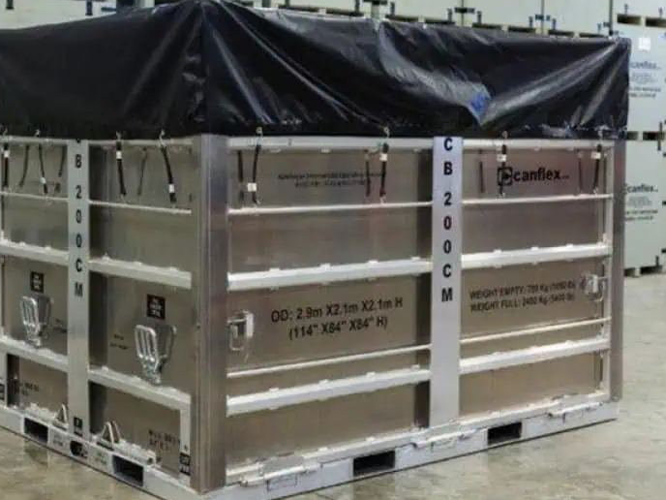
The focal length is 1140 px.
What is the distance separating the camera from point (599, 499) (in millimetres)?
4912

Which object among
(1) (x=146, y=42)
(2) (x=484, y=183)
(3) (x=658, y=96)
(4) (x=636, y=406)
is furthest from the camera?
(3) (x=658, y=96)

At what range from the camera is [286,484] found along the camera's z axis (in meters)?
4.82

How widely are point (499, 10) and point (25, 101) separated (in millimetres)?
6529

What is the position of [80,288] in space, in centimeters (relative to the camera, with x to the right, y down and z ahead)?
(-117, 18, 529)

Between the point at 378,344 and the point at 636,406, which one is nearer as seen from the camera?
the point at 378,344

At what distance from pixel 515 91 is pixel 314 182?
133 centimetres

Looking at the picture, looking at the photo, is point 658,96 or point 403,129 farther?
point 658,96

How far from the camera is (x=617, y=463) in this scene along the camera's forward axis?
18.0 feet

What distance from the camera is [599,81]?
6133mm

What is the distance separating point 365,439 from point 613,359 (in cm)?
180

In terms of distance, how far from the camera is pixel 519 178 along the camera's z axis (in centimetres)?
580

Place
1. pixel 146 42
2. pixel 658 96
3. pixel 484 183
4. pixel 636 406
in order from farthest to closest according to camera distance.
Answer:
1. pixel 658 96
2. pixel 636 406
3. pixel 484 183
4. pixel 146 42

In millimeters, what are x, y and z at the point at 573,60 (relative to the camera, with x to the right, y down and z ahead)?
(1254, -987, 5975)

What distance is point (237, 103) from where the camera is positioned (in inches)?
179

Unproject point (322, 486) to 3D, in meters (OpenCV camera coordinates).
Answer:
(-0.04, 1.03, 4.96)

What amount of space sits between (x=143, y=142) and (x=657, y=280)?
341 inches

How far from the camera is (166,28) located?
181 inches

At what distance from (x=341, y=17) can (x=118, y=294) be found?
1590 mm

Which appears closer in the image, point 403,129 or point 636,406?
point 403,129

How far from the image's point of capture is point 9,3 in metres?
8.12

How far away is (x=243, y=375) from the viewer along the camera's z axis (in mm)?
4698

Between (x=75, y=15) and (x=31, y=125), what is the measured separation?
10.1 ft
